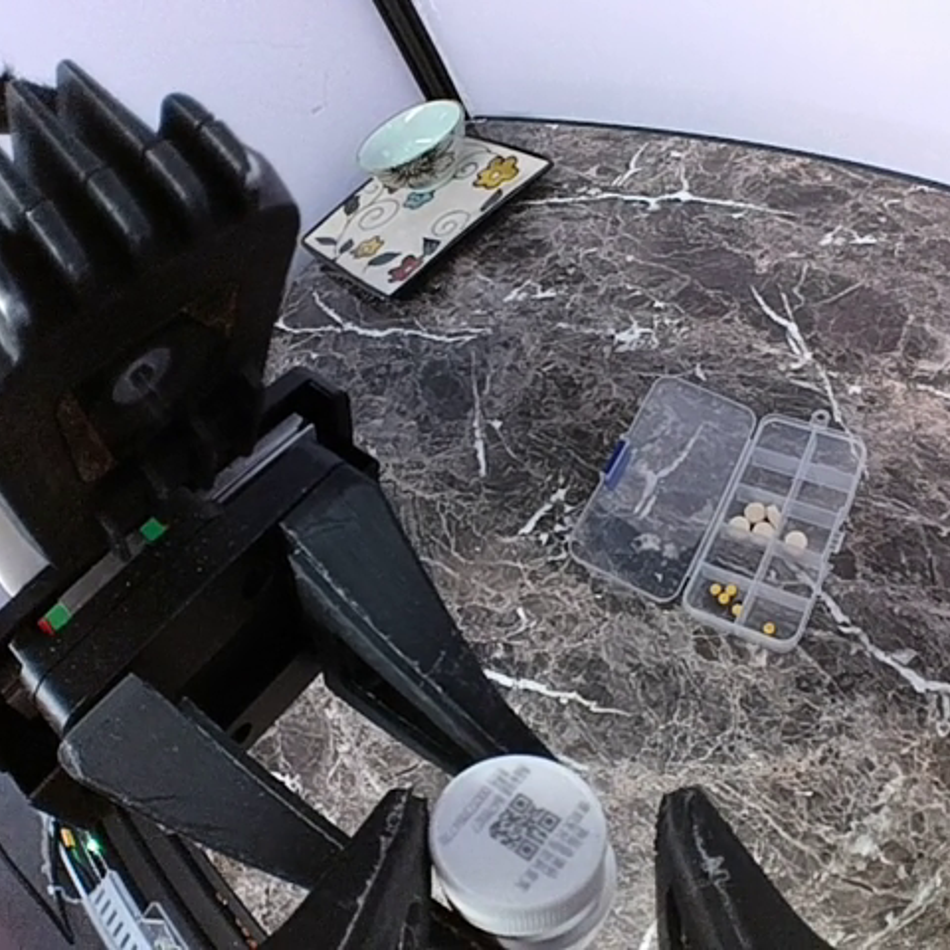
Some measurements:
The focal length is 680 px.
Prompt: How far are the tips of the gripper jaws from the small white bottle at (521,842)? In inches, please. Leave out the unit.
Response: 0.3

